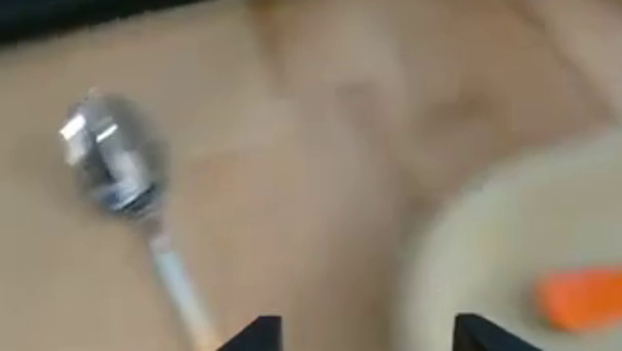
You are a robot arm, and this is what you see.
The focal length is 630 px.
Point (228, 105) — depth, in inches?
~11.4 inches
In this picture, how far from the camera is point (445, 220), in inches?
~8.4 inches
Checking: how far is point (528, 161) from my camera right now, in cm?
~22.5 centimeters
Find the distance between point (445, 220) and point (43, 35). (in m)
~0.242 meters
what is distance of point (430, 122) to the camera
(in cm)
~26.8 centimeters
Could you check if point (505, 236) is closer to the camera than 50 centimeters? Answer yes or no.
yes
